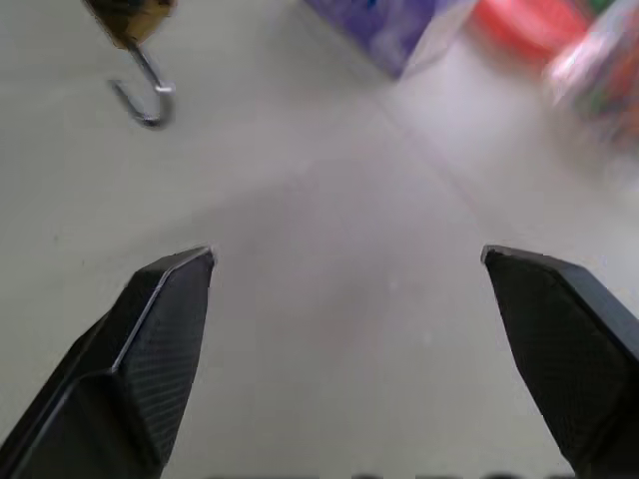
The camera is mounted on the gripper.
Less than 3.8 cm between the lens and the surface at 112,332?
No.
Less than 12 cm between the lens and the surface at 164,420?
Yes.
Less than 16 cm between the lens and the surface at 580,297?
Yes.
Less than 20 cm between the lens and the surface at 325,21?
No.
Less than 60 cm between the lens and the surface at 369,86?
Yes.
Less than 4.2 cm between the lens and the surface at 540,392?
No.
